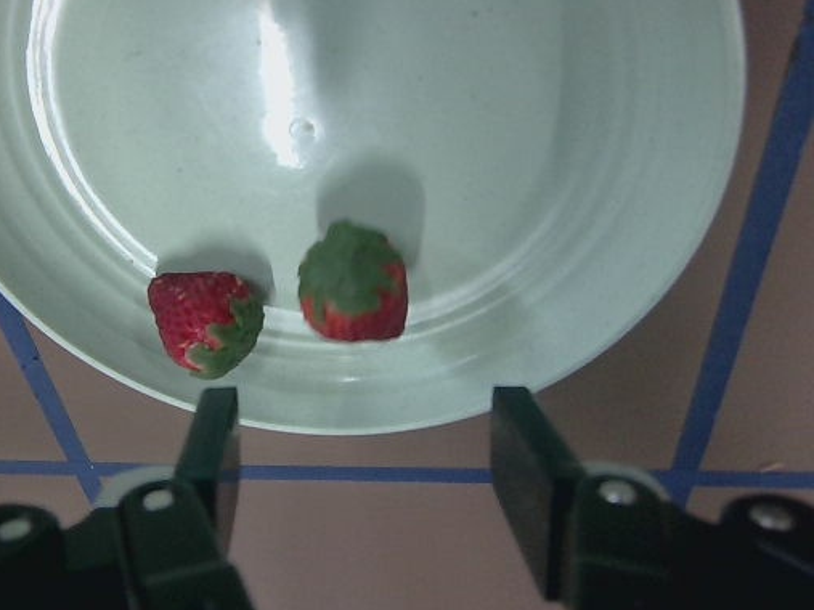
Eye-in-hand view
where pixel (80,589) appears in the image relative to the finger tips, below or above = below
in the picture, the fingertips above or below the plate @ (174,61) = below
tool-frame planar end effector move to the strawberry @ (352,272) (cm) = 0.2 to the left, 2.0 up
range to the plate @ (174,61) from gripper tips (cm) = 9.9
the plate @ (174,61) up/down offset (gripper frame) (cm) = 7.5 up
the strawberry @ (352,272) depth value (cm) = 20.3
